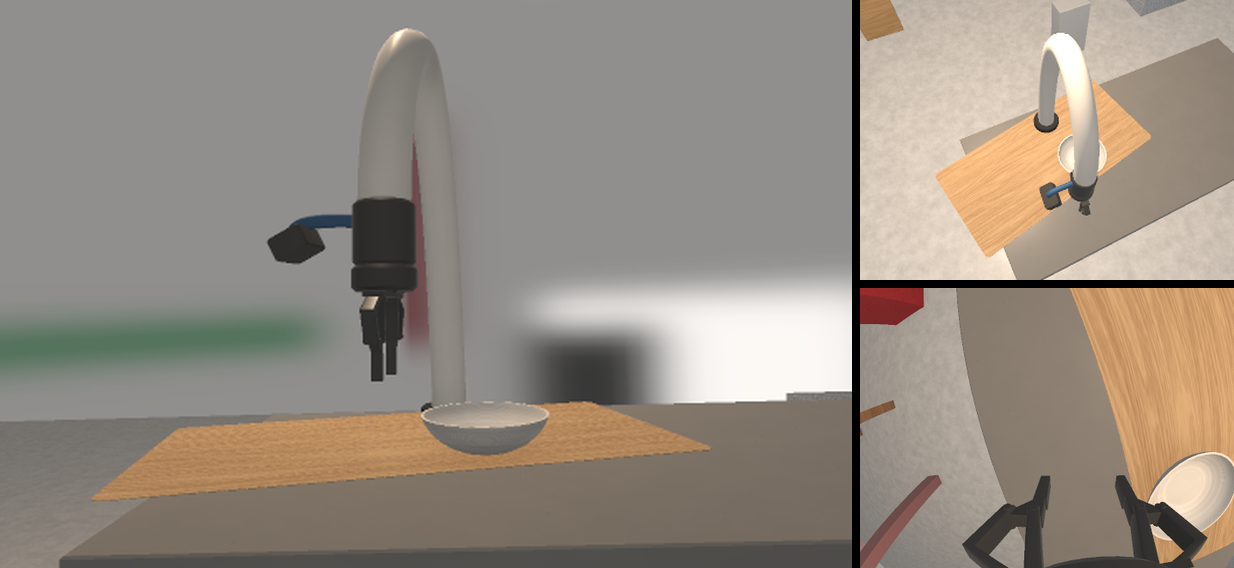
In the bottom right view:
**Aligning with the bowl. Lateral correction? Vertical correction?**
The alignment correction needed for the bowl in the gripper frame is 19.5 centimetres to the right and 9.3 centimetres down.

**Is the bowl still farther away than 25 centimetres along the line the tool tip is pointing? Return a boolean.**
False

